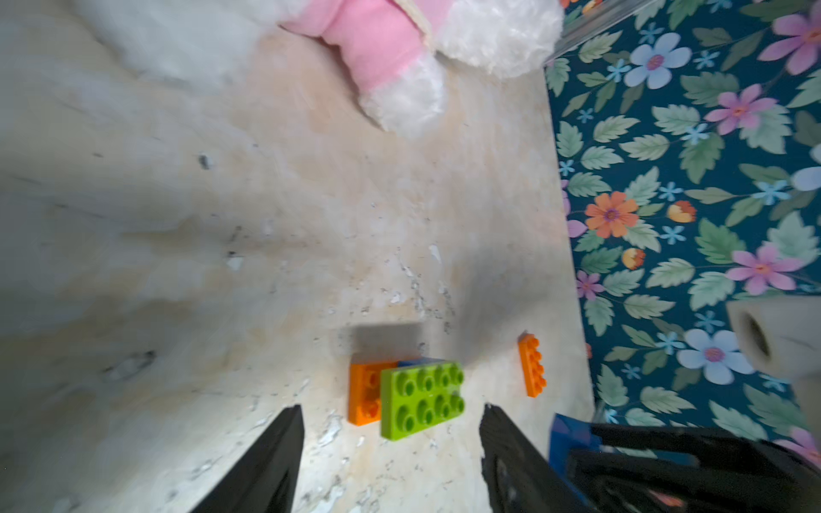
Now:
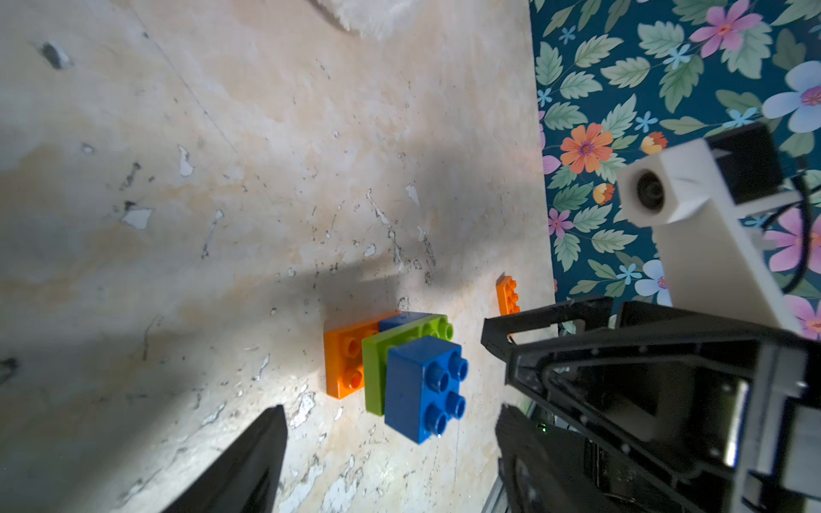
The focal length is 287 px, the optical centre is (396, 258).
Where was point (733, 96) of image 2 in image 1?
[759, 170]
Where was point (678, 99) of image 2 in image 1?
[701, 171]
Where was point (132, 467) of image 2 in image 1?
[205, 448]
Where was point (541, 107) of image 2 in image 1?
[564, 176]
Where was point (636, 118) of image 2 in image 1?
[660, 188]
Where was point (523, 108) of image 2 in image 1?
[544, 178]
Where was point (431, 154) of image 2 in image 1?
[453, 220]
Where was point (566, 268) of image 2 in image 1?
[599, 333]
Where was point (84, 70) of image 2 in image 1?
[219, 169]
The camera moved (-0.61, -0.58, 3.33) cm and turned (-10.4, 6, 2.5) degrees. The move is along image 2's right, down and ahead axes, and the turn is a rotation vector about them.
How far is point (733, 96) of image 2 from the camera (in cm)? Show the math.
Match in image 1: (759, 170)
Lens distortion: small, but non-square pixels can throw off triangulation
Depth ≈ 46.0 cm
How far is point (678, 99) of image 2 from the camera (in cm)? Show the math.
Match in image 1: (701, 171)
Lens distortion: small, but non-square pixels can throw off triangulation
Depth ≈ 50.0 cm
